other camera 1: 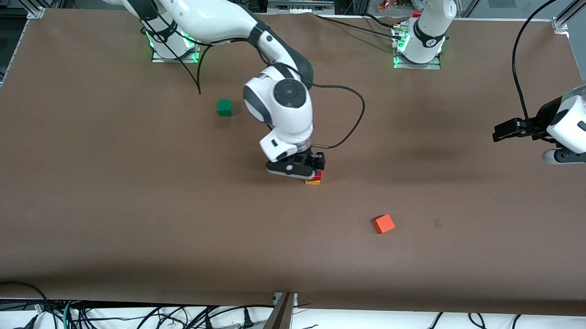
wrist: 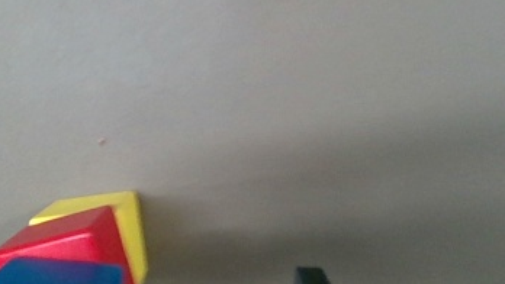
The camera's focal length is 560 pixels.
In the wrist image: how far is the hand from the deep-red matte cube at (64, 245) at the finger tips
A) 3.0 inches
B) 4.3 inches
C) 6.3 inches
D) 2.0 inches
A

